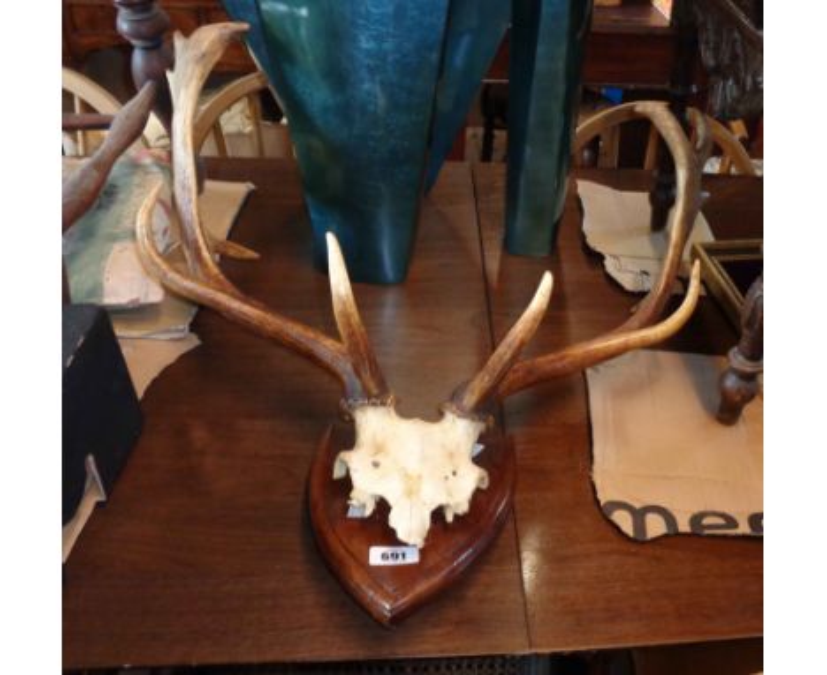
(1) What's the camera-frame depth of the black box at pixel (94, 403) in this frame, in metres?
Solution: Maybe 1.125 metres.
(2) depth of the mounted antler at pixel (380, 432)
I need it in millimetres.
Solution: It's 1095 millimetres away.
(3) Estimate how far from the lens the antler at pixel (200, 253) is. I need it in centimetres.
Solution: It's roughly 123.2 centimetres from the lens.
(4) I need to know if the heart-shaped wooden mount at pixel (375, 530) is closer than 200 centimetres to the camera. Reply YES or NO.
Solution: YES
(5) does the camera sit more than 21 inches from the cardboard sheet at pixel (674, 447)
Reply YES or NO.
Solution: YES
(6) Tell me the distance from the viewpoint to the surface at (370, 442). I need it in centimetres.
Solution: Roughly 108.9 centimetres from the viewpoint.
